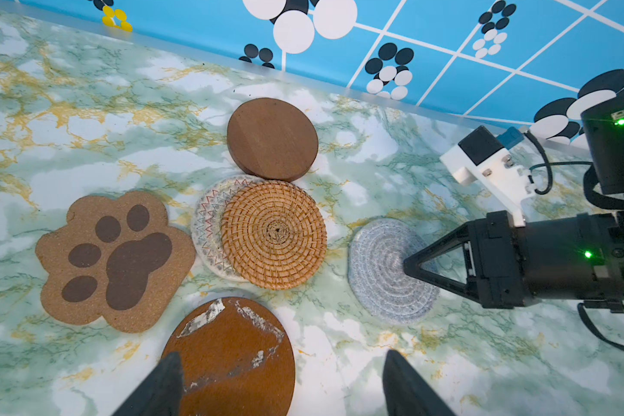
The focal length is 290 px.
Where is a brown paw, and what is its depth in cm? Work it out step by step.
Position in the image: (114, 261)
Edges: (109, 198), (123, 331)
Span in pixels = √((123 − 109)² + (331 − 198)²) = 134 px
Physical span ≈ 11.3 cm
Distance from the camera = focal length × physical span / span in pixels = 290 × 11.3 / 134 = 24.5 cm
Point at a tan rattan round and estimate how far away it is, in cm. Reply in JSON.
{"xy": [273, 234], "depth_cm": 28.7}
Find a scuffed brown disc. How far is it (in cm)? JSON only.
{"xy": [235, 385], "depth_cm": 23.1}
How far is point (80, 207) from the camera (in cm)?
26.4
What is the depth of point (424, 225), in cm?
34.6
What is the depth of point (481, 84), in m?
0.44
